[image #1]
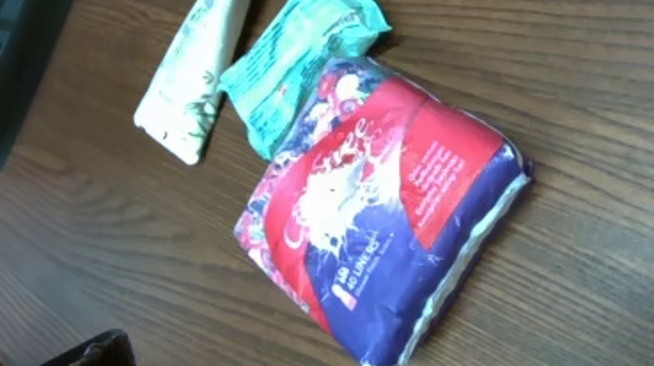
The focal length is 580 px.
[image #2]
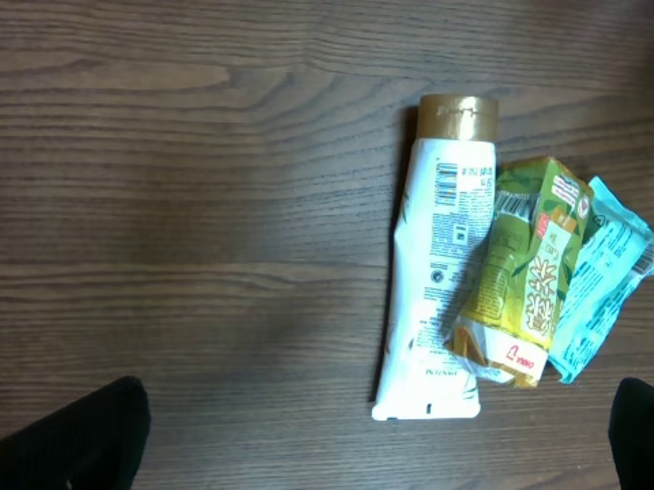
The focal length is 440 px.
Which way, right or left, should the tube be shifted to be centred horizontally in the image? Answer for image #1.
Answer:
Right.
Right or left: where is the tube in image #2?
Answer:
Right.
